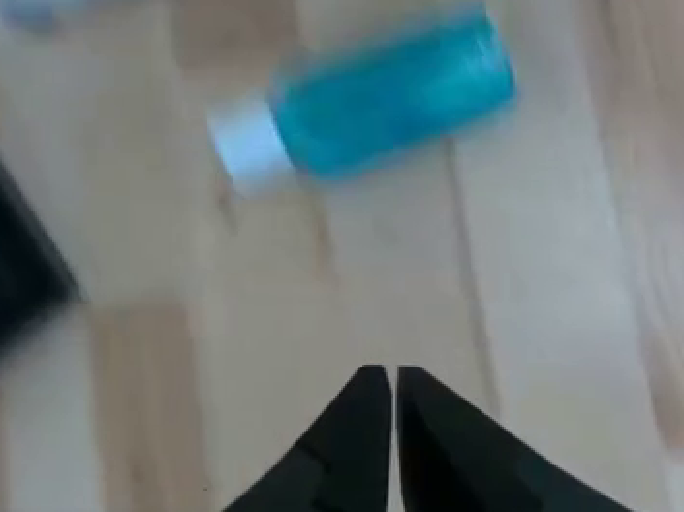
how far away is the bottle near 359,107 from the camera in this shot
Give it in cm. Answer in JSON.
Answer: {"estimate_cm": 18.7}
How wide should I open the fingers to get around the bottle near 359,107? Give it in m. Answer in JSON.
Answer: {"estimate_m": 0.031}
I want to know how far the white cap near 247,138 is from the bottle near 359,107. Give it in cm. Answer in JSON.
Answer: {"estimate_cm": 3.5}
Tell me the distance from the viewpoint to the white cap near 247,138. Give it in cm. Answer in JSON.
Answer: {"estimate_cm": 19.2}
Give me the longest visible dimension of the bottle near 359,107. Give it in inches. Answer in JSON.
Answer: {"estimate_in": 3.5}
